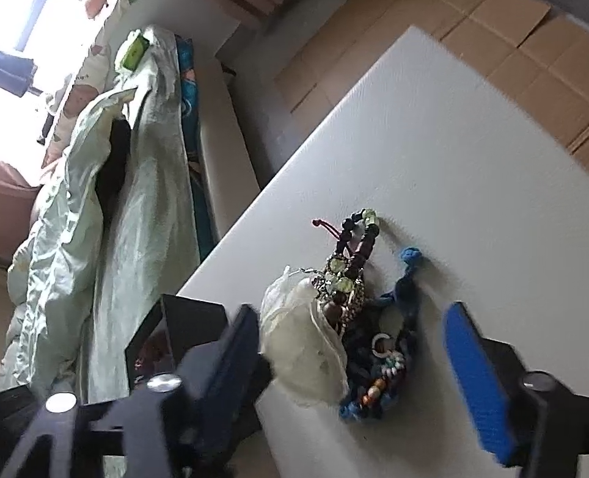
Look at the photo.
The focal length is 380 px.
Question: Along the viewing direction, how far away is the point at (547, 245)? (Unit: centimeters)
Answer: 14.0 cm

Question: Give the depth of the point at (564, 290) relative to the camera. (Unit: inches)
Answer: 5.1 in

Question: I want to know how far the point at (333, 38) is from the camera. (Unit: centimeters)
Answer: 110.0 cm

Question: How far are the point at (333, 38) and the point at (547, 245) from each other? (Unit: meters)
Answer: 1.163 m

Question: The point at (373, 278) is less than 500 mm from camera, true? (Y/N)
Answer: Y

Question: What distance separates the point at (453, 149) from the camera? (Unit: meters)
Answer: 0.188 m

